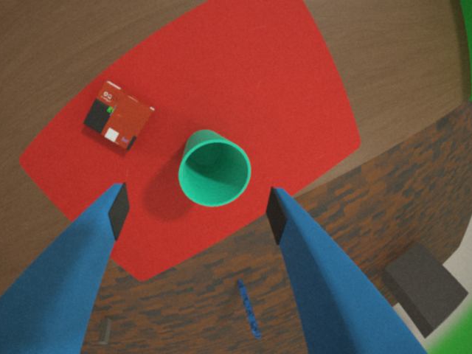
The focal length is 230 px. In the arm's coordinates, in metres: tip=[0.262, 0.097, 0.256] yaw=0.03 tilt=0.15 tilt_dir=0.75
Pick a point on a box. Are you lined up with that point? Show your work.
Box: at (118, 115)
Going straight down, the gripper lands at: (180, 106)
Offset right in the picture ~ -0.081 m
Offset up in the picture ~ -0.007 m
Picture right, in the arm's axes = (cos(yaw), sin(yaw)) = (cos(0.03), sin(0.03)) = (1.000, 0.030)
Picture up, in the arm's axes = (-sin(yaw), cos(yaw)) = (-0.030, 1.000)
Move = offset right * picture right + offset up * picture up = -0.081 * (1.000, 0.030) + (-0.007) * (-0.030, 1.000) = (-0.081, -0.009) m
Target = tip + move = (0.262, 0.097) + (-0.081, -0.009) = (0.181, 0.088) m
Distance to move = sqrt((-0.081)**2 + (-0.009)**2) = 0.081 m
Lined up (within 0.02 m)? 0.081 >= 0.02, so no
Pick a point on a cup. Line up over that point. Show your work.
Cup: at (213, 169)
Going straight down, the gripper lands at: (180, 106)
Offset right in the picture ~ 0.046 m
Offset up in the picture ~ -0.085 m
Picture right, in the arm's axes = (cos(yaw), sin(yaw)) = (cos(0.03), sin(0.03)) = (1.000, 0.030)
Picture up, in the arm's axes = (-sin(yaw), cos(yaw)) = (-0.030, 1.000)
Move = offset right * picture right + offset up * picture up = 0.046 * (1.000, 0.030) + (-0.085) * (-0.030, 1.000) = (0.049, -0.084) m
Target = tip + move = (0.262, 0.097) + (0.049, -0.084) = (0.311, 0.013) m
Distance to move = sqrt(0.049**2 + (-0.084)**2) = 0.097 m
Lined up before moving (within 0.02 m)? 0.097 >= 0.02, so no
